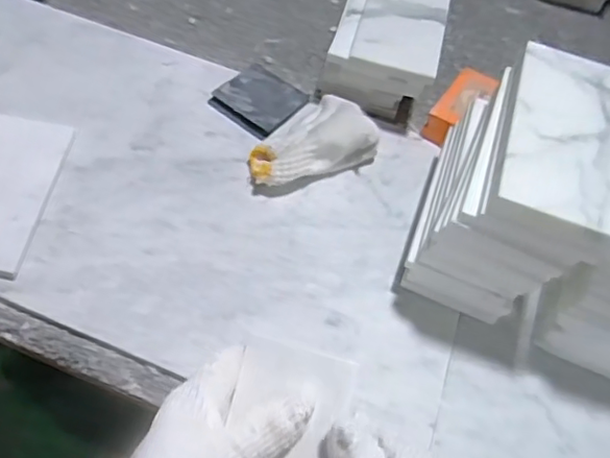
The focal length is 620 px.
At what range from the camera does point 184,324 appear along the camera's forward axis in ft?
1.516

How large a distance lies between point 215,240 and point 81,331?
0.424 ft

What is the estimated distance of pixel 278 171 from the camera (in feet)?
1.719

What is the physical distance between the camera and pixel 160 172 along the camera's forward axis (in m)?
0.536

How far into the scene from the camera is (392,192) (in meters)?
0.563

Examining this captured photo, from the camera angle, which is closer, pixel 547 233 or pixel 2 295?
pixel 547 233

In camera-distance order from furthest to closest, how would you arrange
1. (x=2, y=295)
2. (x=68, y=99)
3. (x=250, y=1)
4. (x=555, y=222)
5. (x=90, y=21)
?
(x=250, y=1), (x=90, y=21), (x=68, y=99), (x=2, y=295), (x=555, y=222)

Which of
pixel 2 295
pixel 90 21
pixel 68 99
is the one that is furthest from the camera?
pixel 90 21

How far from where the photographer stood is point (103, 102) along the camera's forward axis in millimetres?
562

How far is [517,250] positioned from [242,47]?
0.372m

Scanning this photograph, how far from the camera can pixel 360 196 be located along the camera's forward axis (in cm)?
55.8

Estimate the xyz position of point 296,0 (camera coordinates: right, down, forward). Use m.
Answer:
(-0.010, -0.262, 0.711)

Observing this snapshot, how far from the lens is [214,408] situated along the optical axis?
13.06 inches

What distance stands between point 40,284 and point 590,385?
0.422 metres

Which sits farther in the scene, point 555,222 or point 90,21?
point 90,21

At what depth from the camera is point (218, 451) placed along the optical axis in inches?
11.73

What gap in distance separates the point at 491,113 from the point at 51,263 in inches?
13.94

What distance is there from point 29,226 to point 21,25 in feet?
0.804

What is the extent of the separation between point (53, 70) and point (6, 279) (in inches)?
8.81

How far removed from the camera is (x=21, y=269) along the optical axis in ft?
1.501

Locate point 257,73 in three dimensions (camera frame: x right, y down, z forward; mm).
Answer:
(-49, -156, 617)

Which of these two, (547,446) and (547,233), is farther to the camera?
(547,446)

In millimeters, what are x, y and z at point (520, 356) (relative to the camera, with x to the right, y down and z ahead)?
(163, 97, 497)
